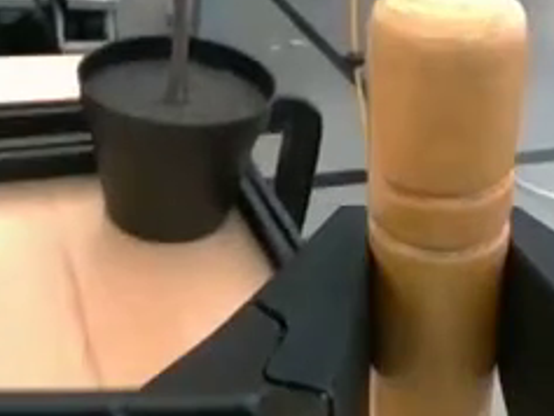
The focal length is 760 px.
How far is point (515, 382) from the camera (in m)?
0.086
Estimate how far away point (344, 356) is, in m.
0.066
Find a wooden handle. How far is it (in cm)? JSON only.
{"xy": [447, 36], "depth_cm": 7.8}
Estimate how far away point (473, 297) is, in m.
0.089
